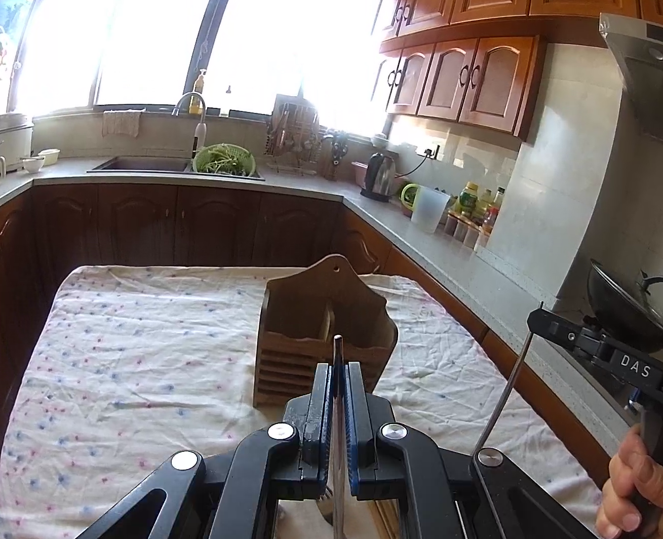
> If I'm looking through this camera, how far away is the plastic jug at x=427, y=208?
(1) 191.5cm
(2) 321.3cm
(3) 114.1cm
3
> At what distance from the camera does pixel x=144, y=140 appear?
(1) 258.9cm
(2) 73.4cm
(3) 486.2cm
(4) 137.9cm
4
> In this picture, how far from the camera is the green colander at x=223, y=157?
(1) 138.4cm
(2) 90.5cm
1
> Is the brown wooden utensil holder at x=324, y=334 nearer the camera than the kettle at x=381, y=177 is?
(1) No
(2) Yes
2
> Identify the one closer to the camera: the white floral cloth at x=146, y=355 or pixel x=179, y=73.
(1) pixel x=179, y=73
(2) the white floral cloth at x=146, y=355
2
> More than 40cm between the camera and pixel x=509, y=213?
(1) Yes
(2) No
1
